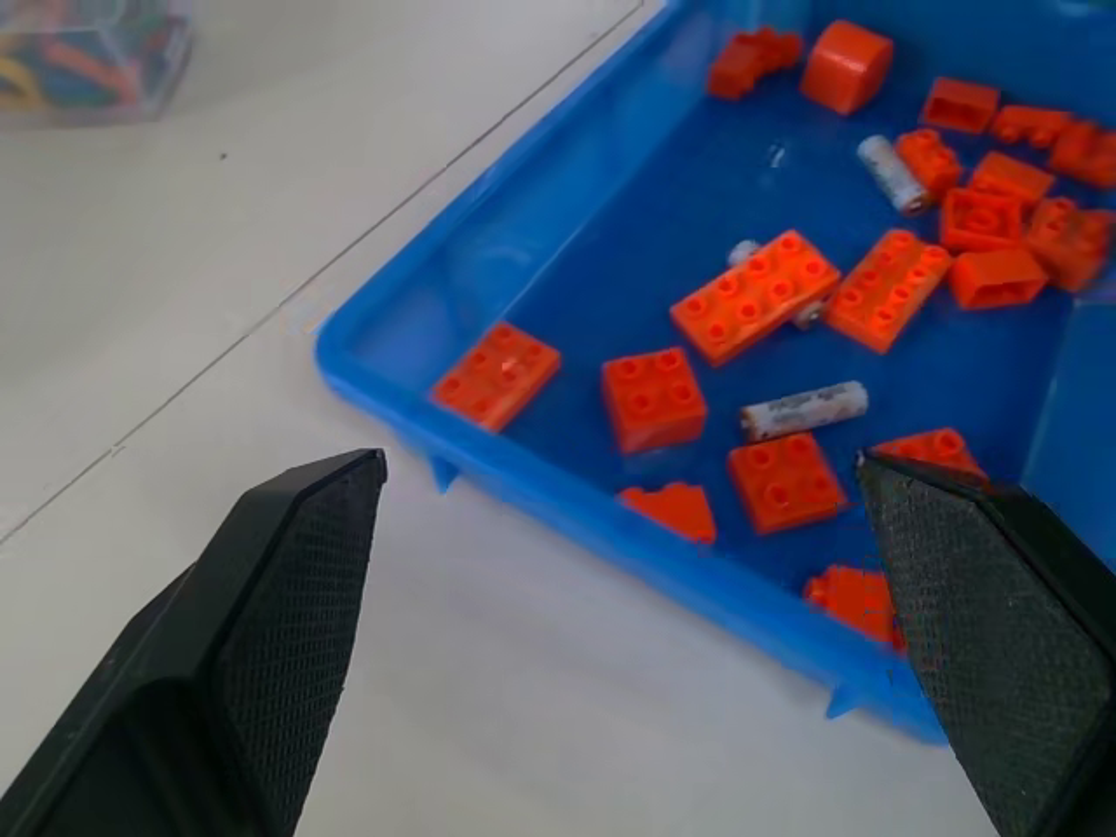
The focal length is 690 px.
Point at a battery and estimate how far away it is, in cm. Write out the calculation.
Location: (802, 410)
Endpoints: (744, 426), (867, 395)
Size in pixels = √((867 − 744)² + (426 − 395)²) = 127 px
True size ≈ 4.8 cm
Distance = focal length × true size ÷ size in pixels = 690 × 4.8 ÷ 127 = 26.1 cm
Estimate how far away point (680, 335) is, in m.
0.28
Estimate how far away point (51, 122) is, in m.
0.37
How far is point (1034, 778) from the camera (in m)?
0.06
